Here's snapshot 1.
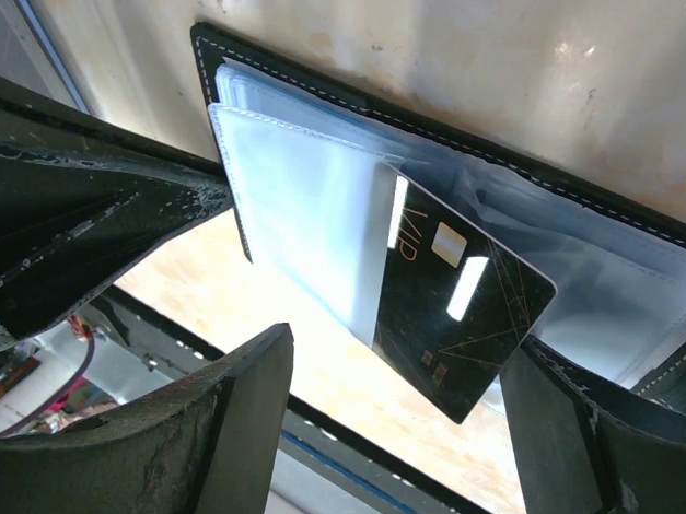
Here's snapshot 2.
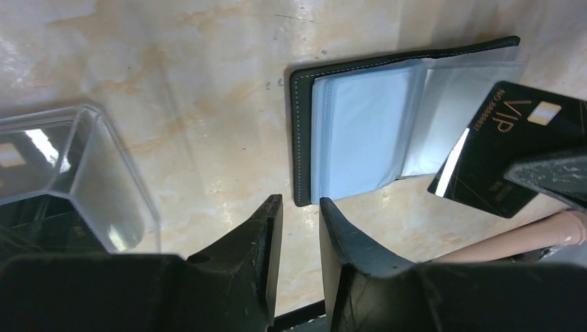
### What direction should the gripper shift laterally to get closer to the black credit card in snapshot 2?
Right.

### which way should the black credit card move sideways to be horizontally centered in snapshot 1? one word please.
Left.

